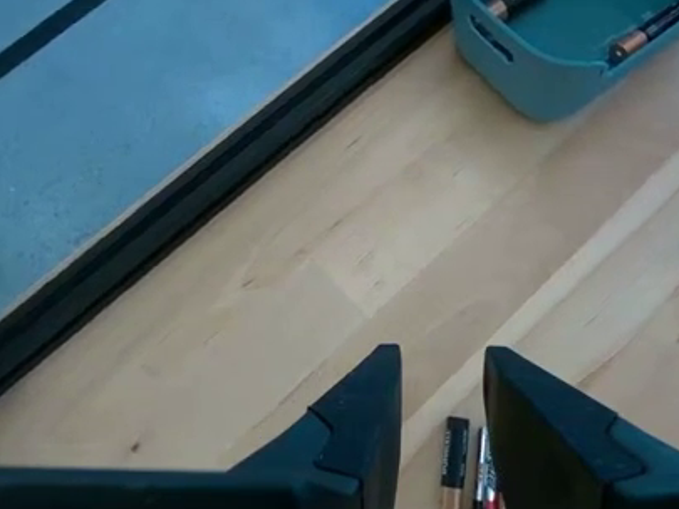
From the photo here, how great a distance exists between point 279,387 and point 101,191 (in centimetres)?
117.1

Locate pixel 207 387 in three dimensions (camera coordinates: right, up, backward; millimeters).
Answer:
(-63, -64, -262)

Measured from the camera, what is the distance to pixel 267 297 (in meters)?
0.27

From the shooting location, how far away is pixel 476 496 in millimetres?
222

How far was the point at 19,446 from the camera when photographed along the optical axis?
26.3 centimetres

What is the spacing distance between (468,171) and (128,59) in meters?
1.36

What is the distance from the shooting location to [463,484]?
22.8 centimetres

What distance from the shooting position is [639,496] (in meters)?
0.05

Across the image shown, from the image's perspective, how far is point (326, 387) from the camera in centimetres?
25.5

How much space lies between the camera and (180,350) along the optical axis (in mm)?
270

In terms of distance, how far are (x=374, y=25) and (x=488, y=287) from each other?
0.16 m

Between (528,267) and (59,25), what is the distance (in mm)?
1600

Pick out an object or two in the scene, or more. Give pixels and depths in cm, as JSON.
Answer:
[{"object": "grey-blue dish", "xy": [574, 22], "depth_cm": 30.9}]

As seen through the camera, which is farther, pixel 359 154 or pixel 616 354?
pixel 359 154

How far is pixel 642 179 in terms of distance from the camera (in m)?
0.27

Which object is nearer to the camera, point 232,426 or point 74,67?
point 232,426

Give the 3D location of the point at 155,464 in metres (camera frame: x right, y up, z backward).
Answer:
(-0.085, -0.097, -0.252)

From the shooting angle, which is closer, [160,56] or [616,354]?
[616,354]
